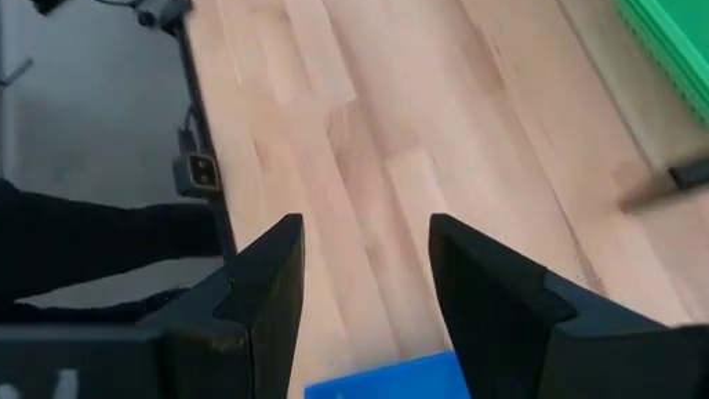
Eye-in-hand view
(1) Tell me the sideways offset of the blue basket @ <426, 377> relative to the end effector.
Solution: 3.0in to the right
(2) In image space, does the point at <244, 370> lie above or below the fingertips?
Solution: below
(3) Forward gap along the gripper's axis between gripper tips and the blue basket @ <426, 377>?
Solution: 8.3in
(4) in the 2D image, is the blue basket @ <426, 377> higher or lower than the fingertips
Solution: lower
